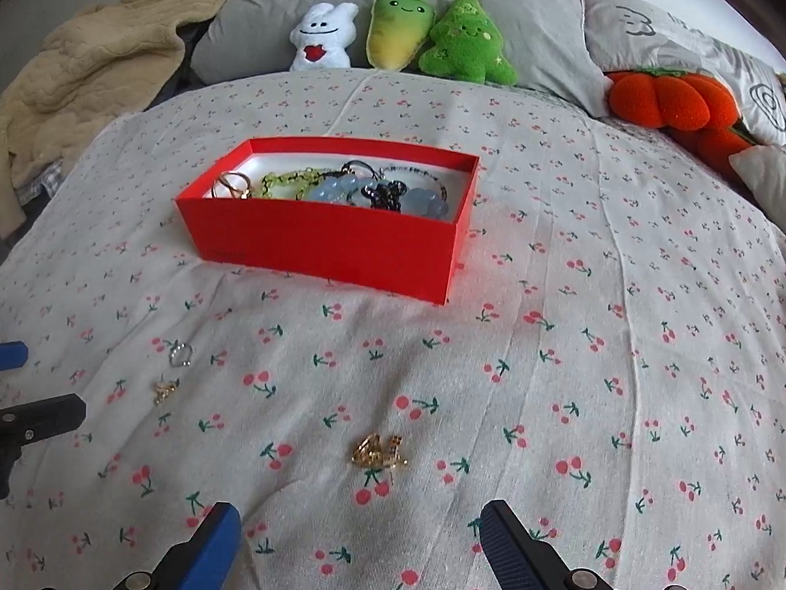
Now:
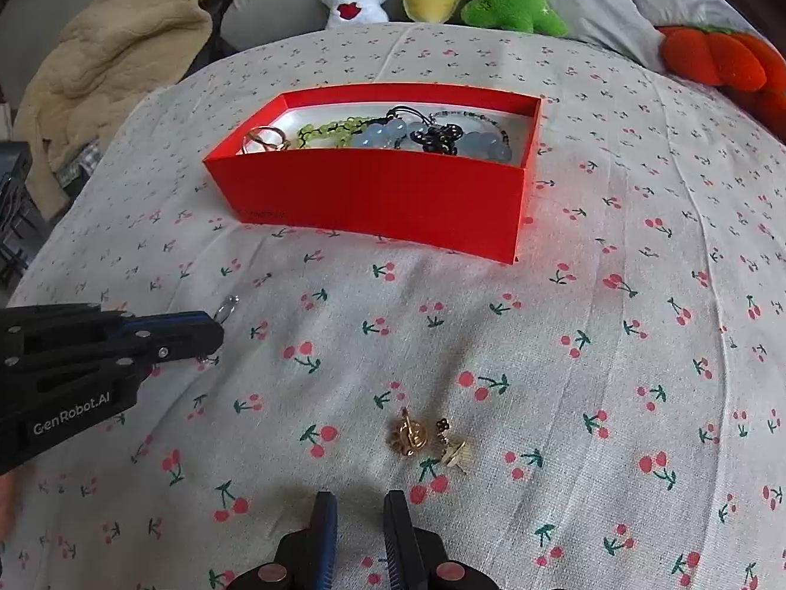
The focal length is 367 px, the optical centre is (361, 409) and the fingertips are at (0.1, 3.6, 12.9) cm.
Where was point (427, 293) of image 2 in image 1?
[369, 331]
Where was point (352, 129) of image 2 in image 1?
[310, 180]
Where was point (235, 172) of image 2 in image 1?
[202, 213]
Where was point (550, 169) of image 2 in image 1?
[483, 218]
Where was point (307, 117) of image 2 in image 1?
[270, 164]
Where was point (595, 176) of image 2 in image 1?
[524, 224]
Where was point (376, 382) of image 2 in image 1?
[325, 406]
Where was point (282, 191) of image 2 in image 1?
[245, 235]
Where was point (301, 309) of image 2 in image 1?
[259, 342]
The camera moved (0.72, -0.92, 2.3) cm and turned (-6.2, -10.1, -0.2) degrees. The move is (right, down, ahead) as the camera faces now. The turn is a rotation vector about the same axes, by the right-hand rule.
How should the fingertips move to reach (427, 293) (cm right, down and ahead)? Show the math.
Same point in image 1: (369, 331)
Lens distortion: small
With the camera's turn undone = (369, 331) rotated by (6.2, 10.1, 0.2) degrees = (436, 286)
Disparity in x = 436 − 427 = 9 px, too small to triangulate
Estimated depth ≈ 15.4 cm
Right of the camera ≈ 2.9 cm
Down from the camera ≈ -5.1 cm
From the fingertips = (right, down, depth) − fingertips = (2.9, -5.1, 15.4) − (0.1, 3.6, 12.9) = (2.8, -8.7, 2.5) cm
Between the fingers? no
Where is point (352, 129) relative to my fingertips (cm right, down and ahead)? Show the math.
Same point in image 1: (310, 180)
Lens distortion: too large to triangulate
Estimated depth ≈ 16.7 cm
Right of the camera ≈ -0.5 cm
Down from the camera ≈ -16.2 cm
From the fingertips = (right, down, depth) − fingertips = (-0.5, -16.2, 16.7) − (0.1, 3.6, 12.9) = (-0.6, -19.8, 3.8) cm
Between the fingers? no
